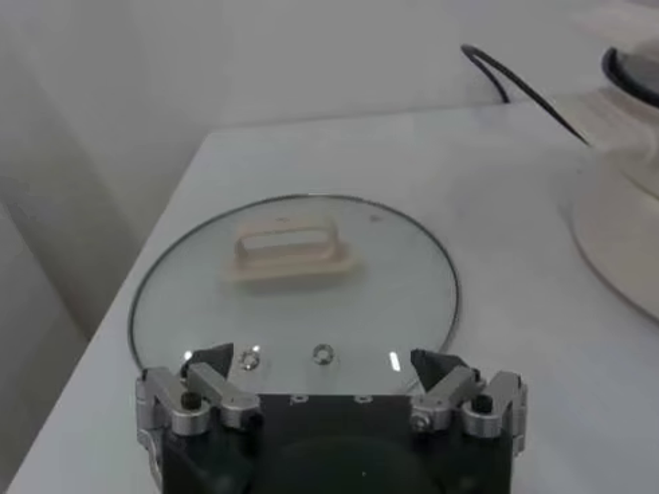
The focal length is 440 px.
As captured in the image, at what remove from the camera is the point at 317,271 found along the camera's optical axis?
1.173 ft

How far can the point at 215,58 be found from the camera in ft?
2.03

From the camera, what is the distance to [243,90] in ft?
2.12

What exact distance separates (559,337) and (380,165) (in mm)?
296

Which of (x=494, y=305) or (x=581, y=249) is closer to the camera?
(x=494, y=305)

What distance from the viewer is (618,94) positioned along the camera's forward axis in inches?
12.42

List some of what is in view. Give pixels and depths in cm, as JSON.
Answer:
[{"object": "lid", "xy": [298, 289], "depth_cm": 38.1}]

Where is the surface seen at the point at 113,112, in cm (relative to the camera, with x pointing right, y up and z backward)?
(-33.2, 20.7, -65.5)

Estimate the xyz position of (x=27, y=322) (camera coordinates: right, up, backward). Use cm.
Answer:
(-46.5, -11.7, -64.4)

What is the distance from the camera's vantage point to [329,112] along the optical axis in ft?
2.21

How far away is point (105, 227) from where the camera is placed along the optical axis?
30.92 inches

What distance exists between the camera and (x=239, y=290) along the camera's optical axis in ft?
1.26

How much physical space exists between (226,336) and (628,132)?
0.31 meters

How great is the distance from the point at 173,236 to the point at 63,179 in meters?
0.40

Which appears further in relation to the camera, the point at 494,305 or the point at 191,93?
the point at 191,93

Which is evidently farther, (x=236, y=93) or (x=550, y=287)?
(x=236, y=93)

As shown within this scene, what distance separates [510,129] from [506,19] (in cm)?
14.8

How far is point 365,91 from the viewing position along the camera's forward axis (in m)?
0.66
